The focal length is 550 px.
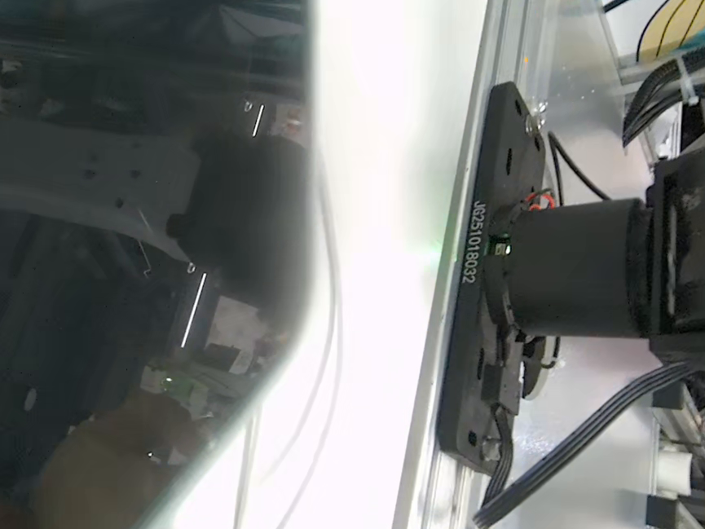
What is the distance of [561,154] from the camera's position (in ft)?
1.438

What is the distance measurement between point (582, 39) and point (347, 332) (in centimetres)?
39.9

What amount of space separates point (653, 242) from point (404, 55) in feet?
0.424

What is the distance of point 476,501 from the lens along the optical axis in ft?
1.024

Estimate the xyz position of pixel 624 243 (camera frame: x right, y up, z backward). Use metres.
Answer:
(0.112, 0.008, -0.286)

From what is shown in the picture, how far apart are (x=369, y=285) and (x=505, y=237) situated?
0.350ft

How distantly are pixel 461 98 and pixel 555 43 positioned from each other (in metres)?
0.174

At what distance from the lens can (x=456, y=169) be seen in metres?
0.312

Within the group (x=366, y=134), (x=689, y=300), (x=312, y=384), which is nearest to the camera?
(x=312, y=384)

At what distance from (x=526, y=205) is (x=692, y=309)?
0.099m

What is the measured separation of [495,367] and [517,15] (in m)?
0.218

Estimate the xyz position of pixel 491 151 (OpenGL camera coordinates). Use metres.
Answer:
(0.069, 0.057, -0.334)

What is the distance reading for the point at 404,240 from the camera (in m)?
0.260

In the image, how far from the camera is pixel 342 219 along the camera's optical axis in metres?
0.216

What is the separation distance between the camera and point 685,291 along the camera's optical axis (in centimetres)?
26.3

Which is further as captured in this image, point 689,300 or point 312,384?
point 689,300

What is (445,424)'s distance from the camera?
27.8 cm

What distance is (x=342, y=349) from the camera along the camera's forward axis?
213 millimetres

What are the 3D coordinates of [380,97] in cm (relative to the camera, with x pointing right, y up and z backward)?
(0.8, 6.5, -24.6)

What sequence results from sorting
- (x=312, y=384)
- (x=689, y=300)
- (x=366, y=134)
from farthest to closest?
(x=689, y=300)
(x=366, y=134)
(x=312, y=384)

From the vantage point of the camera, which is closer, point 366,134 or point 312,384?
point 312,384

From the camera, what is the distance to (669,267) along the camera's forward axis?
0.892 feet
